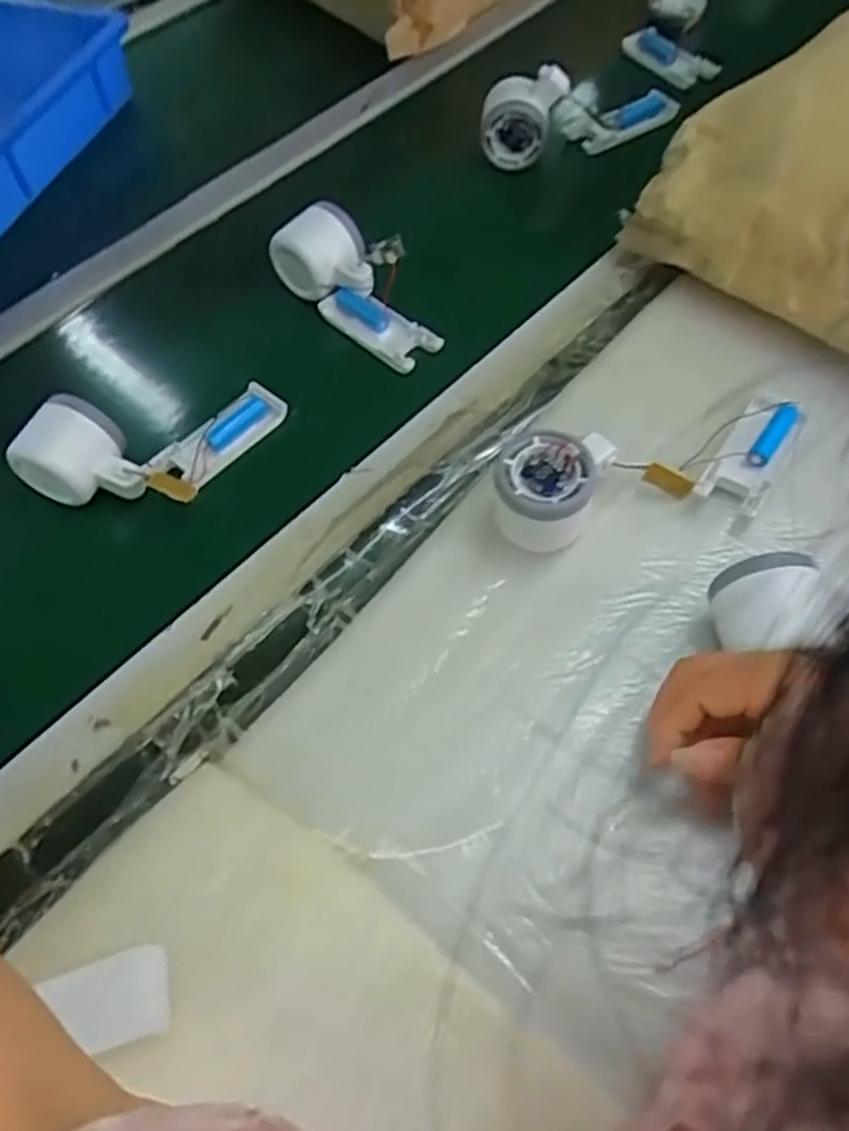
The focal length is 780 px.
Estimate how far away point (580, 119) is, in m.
0.69
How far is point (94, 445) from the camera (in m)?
0.50
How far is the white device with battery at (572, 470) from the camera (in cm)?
47.7
